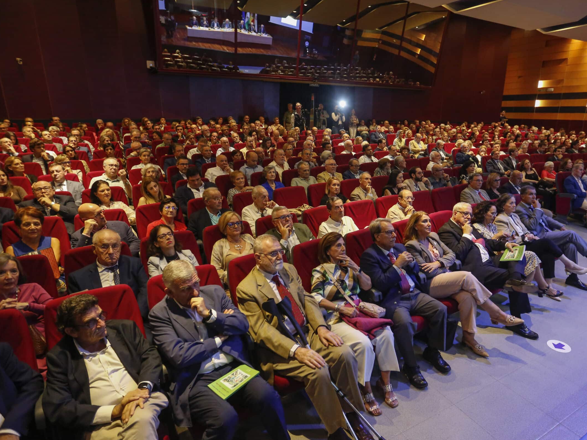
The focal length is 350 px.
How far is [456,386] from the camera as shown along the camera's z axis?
2090 mm

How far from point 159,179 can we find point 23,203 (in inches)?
56.0

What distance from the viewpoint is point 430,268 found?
8.12 feet

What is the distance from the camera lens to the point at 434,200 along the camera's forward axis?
166 inches

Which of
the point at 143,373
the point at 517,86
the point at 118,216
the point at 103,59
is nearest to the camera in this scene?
the point at 143,373

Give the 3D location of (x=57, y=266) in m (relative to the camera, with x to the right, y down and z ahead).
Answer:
(-1.70, 0.35, 2.74)

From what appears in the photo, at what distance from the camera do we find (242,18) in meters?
10.2

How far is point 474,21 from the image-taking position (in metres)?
13.4

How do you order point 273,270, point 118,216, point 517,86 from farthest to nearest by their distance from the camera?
point 517,86
point 118,216
point 273,270

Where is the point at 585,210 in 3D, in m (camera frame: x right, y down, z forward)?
(4.37, -0.14, 4.86)

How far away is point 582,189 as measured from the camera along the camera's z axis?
493cm

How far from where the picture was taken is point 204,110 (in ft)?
36.4

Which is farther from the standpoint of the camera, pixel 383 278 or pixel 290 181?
pixel 290 181

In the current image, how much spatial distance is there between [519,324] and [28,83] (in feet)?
35.6

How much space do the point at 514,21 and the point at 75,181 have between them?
31.3 feet

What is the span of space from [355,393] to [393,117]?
1361 centimetres

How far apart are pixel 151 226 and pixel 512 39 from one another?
18.9m

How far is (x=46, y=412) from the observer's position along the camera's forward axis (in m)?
1.45

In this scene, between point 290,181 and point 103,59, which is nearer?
point 290,181

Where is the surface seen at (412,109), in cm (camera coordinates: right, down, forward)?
(487, -448, 1395)

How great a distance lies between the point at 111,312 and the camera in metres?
1.93

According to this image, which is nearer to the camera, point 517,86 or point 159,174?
point 159,174

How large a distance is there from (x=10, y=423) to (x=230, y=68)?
413 inches
